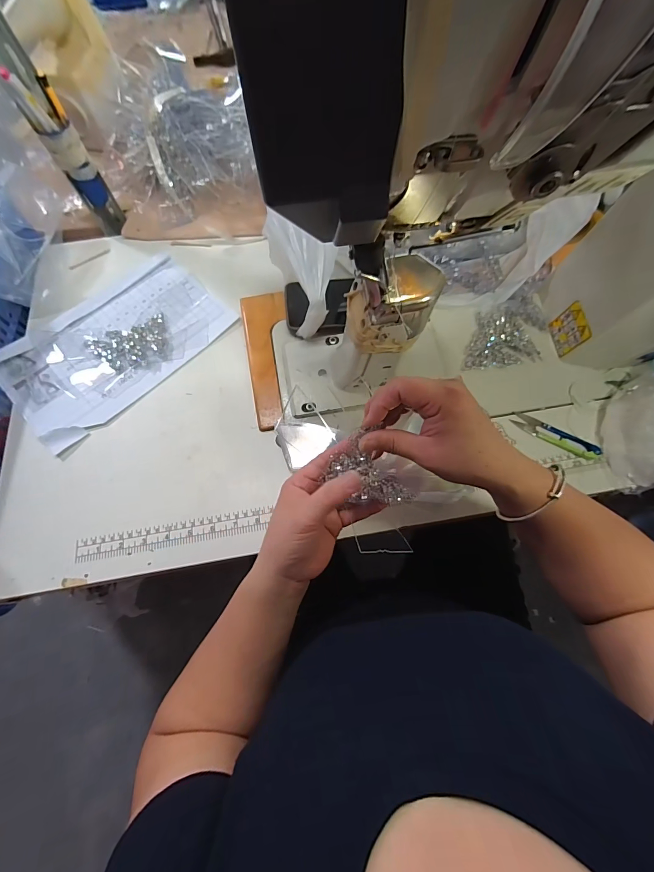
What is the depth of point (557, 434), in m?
0.434
